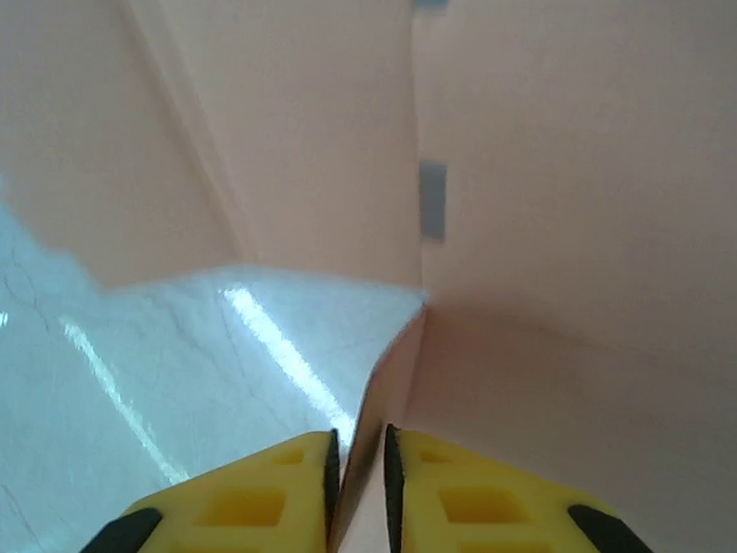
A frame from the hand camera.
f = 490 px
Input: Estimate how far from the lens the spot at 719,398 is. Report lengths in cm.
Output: 9.9 centimeters
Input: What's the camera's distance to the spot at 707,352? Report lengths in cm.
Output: 9.9 centimeters
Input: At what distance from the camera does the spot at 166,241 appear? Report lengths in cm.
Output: 15.0 centimeters
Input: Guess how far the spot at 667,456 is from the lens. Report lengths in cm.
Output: 10.2 centimeters
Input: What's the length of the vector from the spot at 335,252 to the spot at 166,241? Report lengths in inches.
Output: 2.3 inches
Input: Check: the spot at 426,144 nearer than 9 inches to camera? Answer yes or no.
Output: Yes
